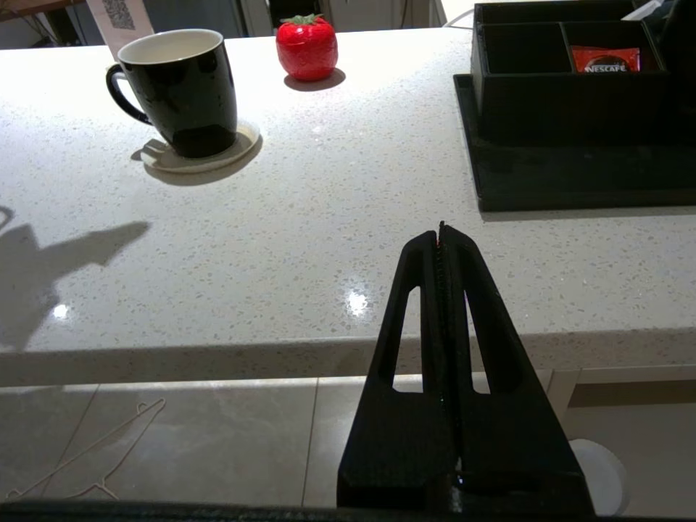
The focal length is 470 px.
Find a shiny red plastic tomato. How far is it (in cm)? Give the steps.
Pixel: (306, 46)
Edge pixels: (277, 52), (337, 46)
Span in the image = sqrt((337 - 277)^2 + (52 - 46)^2) = 60 px
Actual span: about 7.1 cm
Distance from the camera = focal length * actual span / span in the image = 470 * 7.1 / 60 = 55.6 cm
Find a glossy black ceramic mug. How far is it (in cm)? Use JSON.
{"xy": [178, 91], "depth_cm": 39.5}
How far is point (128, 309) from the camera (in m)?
0.303
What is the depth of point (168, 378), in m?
0.293
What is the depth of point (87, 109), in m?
0.549
